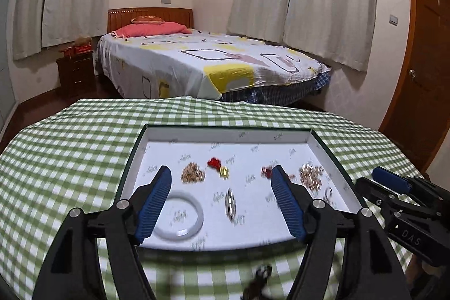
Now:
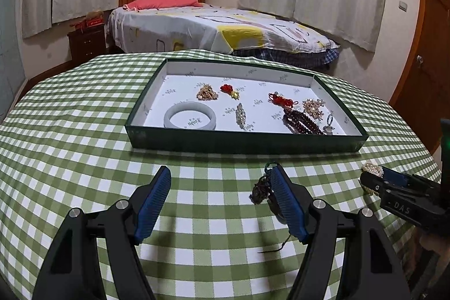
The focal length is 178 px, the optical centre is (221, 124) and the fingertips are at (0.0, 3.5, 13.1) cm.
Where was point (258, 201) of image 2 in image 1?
out of view
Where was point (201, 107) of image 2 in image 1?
[186, 196]
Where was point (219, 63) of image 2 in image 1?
[205, 128]
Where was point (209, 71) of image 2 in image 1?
[195, 138]
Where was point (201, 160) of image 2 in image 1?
[190, 263]
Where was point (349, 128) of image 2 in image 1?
[349, 196]
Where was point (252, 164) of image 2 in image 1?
[243, 265]
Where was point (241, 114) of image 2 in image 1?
[231, 205]
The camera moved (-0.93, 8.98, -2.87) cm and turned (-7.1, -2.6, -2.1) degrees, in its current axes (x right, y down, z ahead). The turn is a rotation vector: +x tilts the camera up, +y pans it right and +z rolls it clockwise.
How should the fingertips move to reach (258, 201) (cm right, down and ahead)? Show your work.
Same point in image 1: out of view, so can't triangulate
Estimated depth ≈ 15.7 cm
Right of the camera ≈ 3.5 cm
Down from the camera ≈ 7.4 cm
Offset = (right, down, depth) - fingertips = (3.5, 7.4, 15.7) - (0.0, 3.5, 13.1) = (3.5, 3.9, 2.6) cm
Between the fingers? no
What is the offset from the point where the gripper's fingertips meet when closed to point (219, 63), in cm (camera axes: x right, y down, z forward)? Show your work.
Same point in image 1: (205, 128)
Lens distortion: too large to triangulate
Estimated depth ≈ 34.0 cm
Right of the camera ≈ -0.4 cm
Down from the camera ≈ -12.1 cm
Offset = (right, down, depth) - fingertips = (-0.4, -12.1, 34.0) - (0.0, 3.5, 13.1) = (-0.4, -15.6, 20.9) cm
Between the fingers? no
